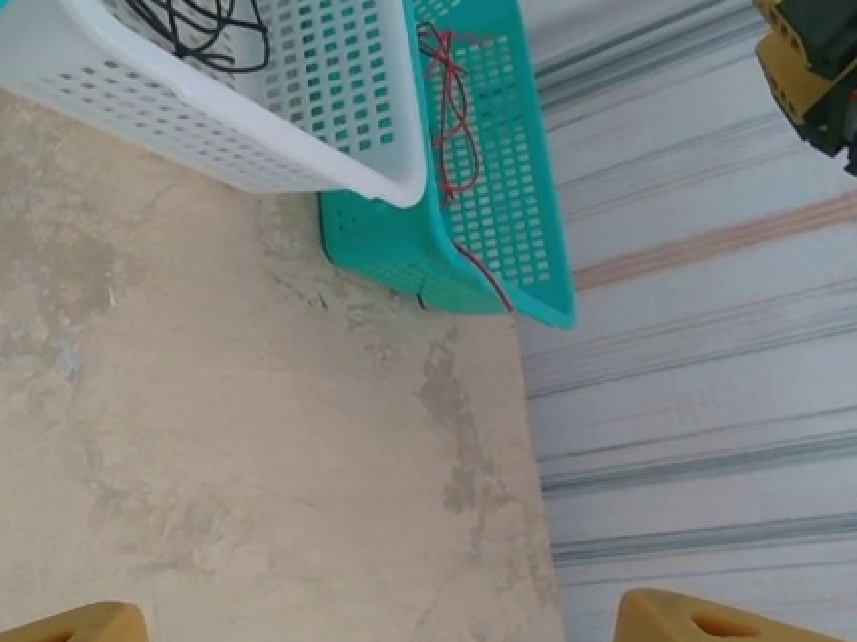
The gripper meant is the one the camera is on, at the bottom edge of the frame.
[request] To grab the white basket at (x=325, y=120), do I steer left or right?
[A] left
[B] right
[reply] A
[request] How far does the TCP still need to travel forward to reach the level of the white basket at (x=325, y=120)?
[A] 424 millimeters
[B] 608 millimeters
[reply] A
